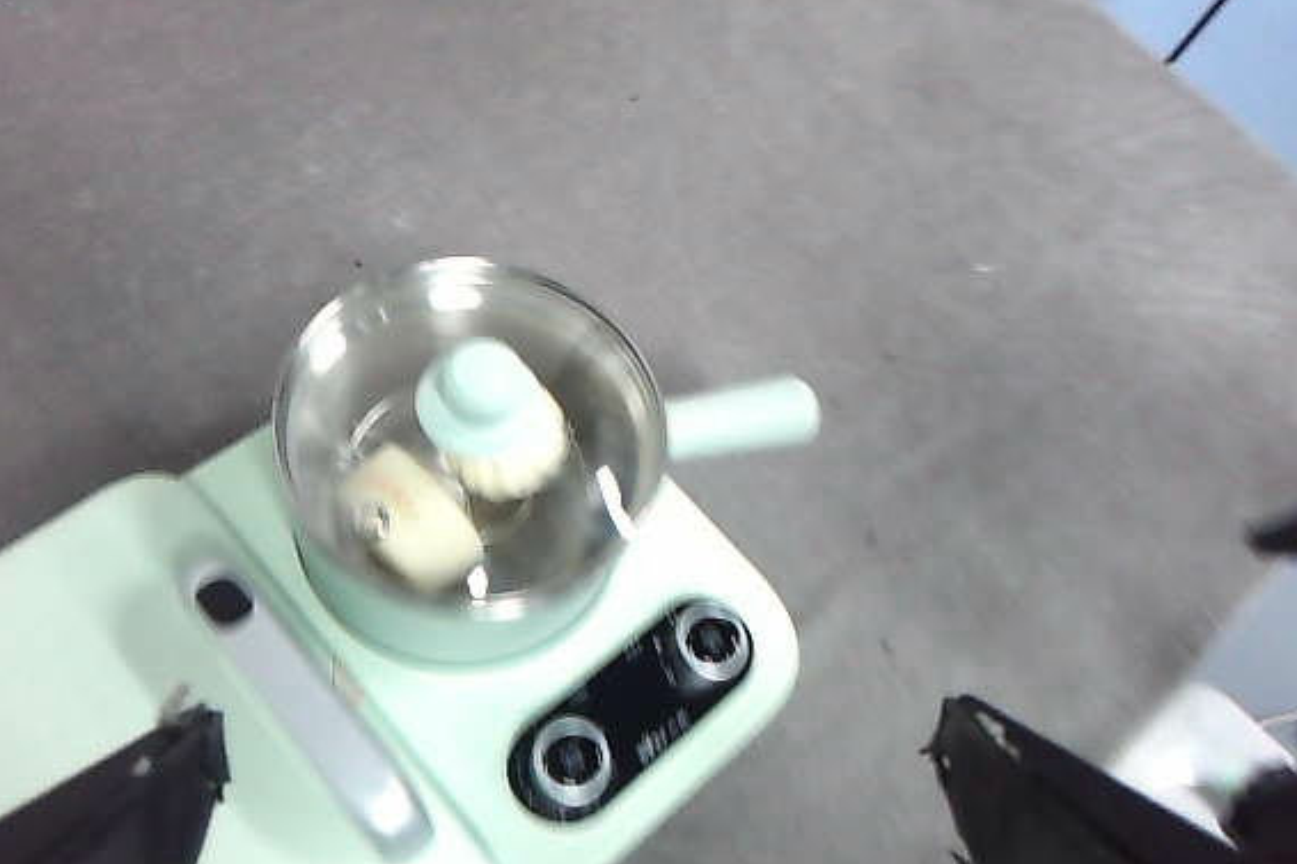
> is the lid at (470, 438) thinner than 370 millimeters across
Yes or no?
Yes
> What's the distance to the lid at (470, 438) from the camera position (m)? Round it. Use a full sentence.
The lid at (470, 438) lies at roughly 0.39 meters from the camera.
